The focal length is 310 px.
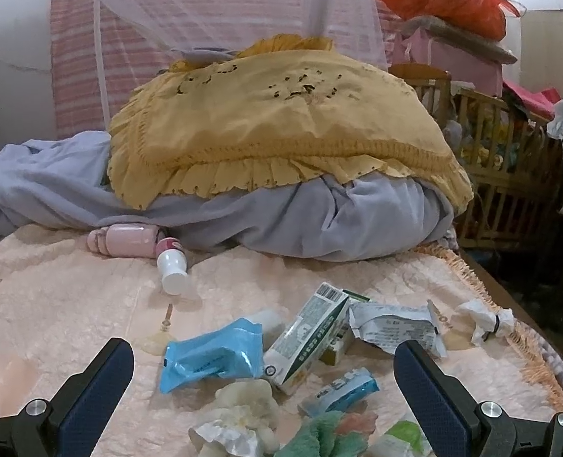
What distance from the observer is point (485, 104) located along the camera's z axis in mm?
897

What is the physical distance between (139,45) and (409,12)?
123.8 cm

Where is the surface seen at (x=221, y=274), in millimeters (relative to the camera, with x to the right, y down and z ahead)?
(-94, 72, 478)

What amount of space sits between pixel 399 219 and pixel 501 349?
245 millimetres

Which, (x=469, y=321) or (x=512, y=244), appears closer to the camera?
(x=469, y=321)

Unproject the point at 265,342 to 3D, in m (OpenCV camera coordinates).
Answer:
(-0.016, 0.122, 0.320)

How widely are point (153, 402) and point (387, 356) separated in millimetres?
272

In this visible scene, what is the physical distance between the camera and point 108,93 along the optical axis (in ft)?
3.97

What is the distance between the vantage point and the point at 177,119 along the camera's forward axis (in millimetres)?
502

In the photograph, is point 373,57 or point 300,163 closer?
point 300,163

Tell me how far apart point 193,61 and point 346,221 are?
465mm

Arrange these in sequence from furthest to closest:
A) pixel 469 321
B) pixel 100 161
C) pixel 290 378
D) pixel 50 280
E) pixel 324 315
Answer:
pixel 100 161, pixel 50 280, pixel 469 321, pixel 324 315, pixel 290 378

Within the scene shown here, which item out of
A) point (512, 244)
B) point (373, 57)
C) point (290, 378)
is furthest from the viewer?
point (512, 244)

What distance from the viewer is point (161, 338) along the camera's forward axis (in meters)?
0.36

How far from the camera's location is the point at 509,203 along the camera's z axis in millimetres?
1080

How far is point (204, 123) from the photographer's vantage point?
19.35 inches

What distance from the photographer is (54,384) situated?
25.9 cm

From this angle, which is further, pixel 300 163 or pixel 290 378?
pixel 300 163

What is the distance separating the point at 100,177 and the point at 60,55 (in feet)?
4.14

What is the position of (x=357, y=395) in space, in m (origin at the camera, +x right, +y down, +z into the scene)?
(0.077, 0.160, 0.267)

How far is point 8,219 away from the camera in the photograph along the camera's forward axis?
56.8cm

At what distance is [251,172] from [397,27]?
59.09 inches

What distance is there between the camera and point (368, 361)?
33.3 cm
